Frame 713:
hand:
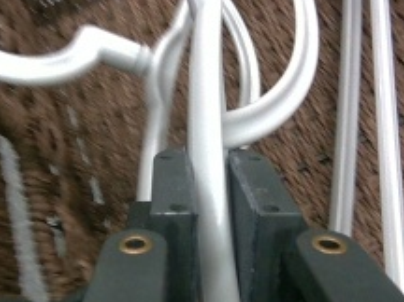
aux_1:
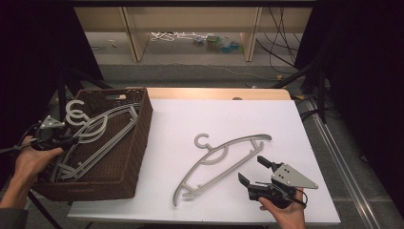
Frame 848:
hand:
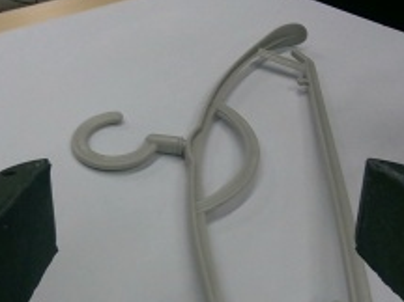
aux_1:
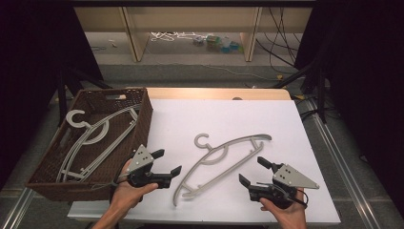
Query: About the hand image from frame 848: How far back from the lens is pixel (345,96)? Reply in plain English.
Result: The depth is 387 mm.
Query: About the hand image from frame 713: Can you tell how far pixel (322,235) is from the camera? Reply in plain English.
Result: I'd say 75 mm.
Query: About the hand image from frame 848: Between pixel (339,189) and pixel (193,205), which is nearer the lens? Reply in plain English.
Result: Pretty sure it's pixel (193,205).
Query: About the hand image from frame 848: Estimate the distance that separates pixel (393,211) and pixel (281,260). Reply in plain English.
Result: Somewhere around 153 mm.
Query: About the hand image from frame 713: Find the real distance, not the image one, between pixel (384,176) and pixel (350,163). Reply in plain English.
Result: I'd say 18 mm.
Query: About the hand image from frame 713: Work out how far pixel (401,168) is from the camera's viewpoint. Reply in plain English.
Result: Estimated at 209 mm.
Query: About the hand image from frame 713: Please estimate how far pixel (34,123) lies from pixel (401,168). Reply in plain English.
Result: Looks like 178 mm.
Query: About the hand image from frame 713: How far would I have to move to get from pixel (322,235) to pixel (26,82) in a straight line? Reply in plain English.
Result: roughly 104 mm
